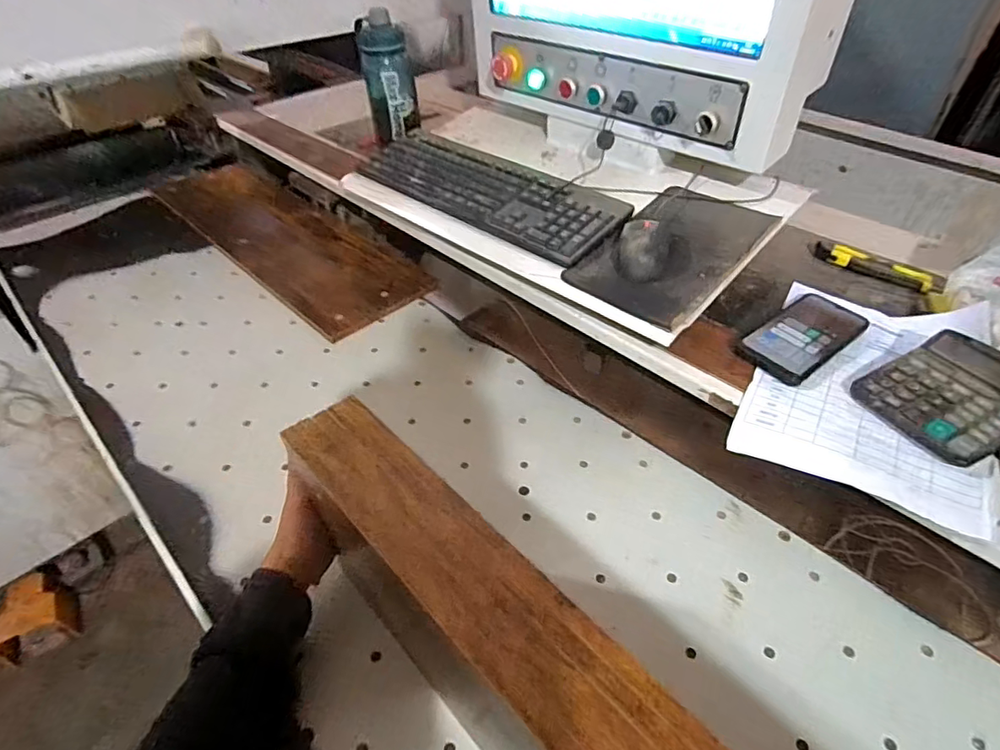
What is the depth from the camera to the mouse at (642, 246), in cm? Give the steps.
Opposite edges: (642, 217), (642, 282)
Physical size across the line of sight: about 7.6 cm
Apparent size = 282 - 217 = 65 px
Focal length: about 540 px
Depth = focal length * physical size / apparent size = 540 * 7.6 / 65 = 63.1 cm
